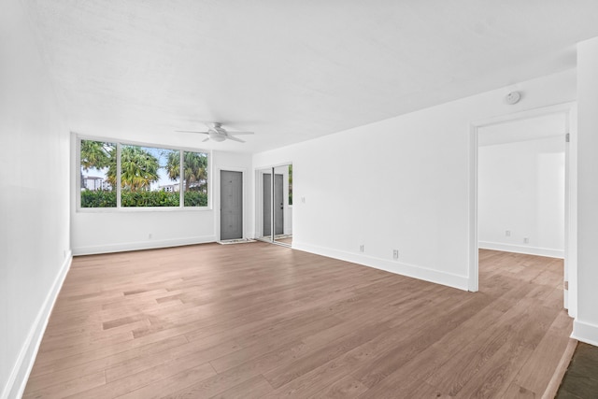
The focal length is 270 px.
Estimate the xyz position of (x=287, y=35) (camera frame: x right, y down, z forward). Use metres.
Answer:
(-0.10, -1.39, 2.27)

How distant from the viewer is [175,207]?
275 inches

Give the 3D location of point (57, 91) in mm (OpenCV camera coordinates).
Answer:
(-3076, -1380, 3426)

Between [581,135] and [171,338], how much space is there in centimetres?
402

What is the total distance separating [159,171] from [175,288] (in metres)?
4.08

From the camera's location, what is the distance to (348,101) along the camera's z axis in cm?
382

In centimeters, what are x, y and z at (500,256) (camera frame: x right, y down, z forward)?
(427, 121, 571)

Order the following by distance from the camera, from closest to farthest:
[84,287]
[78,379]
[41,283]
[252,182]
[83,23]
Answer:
[78,379]
[83,23]
[41,283]
[84,287]
[252,182]

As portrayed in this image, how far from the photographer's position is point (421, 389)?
1.71m

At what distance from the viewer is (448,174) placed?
377cm

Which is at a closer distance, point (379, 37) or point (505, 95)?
point (379, 37)

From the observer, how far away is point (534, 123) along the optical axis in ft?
14.9

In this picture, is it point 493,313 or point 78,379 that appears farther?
point 493,313

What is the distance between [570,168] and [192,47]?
401 centimetres

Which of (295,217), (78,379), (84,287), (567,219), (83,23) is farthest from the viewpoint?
(295,217)

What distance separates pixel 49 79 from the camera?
3047 mm

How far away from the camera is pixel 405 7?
1.92 meters

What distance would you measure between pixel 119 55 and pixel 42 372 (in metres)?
2.67

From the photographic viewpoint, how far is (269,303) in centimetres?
312

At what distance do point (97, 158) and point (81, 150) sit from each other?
31cm

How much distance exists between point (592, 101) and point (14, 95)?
4407 millimetres

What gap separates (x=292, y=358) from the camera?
6.67 feet

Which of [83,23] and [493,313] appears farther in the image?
[493,313]
